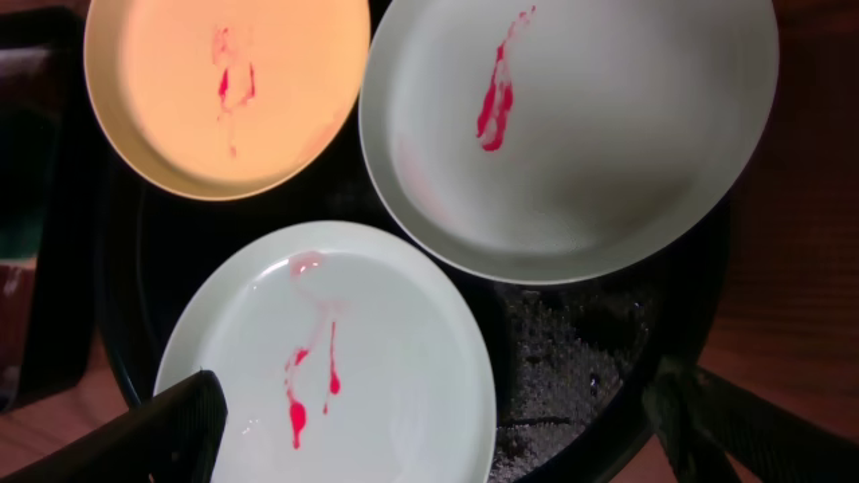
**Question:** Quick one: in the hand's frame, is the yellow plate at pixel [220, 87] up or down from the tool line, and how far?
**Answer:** up by 4.6 centimetres

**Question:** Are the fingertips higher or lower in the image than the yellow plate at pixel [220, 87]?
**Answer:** lower

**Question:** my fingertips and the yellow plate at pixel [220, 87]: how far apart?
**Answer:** roughly 24.4 centimetres

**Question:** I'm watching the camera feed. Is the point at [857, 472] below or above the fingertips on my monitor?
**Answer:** below

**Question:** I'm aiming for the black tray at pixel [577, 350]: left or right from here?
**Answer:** right

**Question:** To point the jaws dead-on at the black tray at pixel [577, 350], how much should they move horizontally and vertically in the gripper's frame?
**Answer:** right by 7.3 centimetres; down by 6.4 centimetres

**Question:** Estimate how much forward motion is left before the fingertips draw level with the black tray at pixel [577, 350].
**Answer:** roughly 9.7 centimetres

